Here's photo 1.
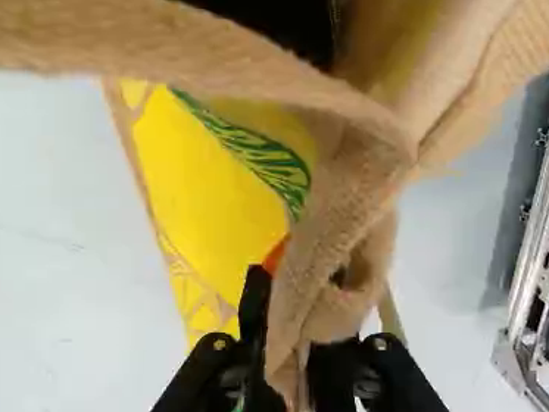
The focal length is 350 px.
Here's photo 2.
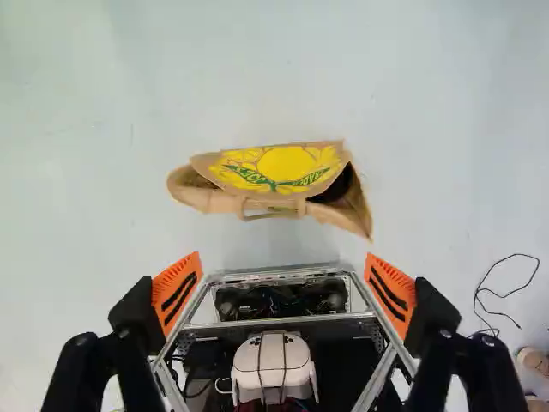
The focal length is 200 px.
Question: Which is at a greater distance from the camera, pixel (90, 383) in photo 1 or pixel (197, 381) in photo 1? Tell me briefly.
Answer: Pixel (90, 383) in photo 1, I'd say.

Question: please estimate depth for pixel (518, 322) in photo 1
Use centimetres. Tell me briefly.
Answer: Estimated at 44.6 cm.

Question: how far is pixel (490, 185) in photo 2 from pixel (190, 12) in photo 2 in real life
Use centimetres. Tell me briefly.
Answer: 117.4 cm

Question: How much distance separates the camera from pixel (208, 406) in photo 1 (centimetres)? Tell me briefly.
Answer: Looks like 12.0 cm.

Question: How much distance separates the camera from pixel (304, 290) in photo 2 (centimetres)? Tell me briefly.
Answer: 73.3 cm or so.

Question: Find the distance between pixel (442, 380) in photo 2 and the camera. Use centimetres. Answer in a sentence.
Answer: It's about 8.3 cm away.

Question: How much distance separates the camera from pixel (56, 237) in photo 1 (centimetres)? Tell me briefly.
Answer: Estimated at 38.5 cm.

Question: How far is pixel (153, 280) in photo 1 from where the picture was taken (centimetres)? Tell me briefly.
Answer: Roughly 42.1 cm from the viewpoint.

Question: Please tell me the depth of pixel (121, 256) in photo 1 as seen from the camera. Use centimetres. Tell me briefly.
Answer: Depth: 40.3 cm.

